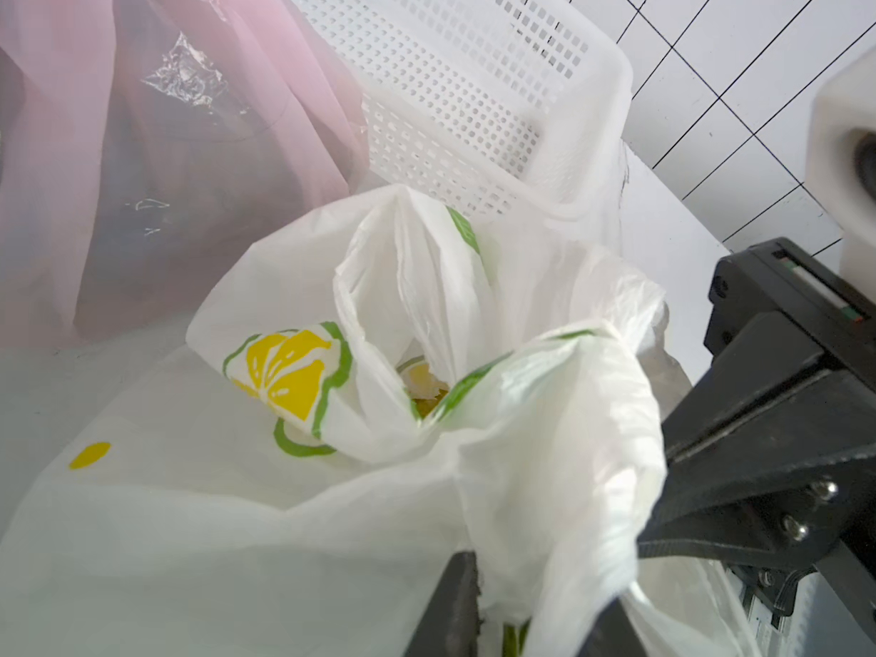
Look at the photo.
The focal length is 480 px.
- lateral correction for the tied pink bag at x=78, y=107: Left.
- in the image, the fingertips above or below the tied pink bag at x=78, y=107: Below.
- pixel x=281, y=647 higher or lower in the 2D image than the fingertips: Lower.
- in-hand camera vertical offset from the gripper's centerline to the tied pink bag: Up: 66 millimeters.
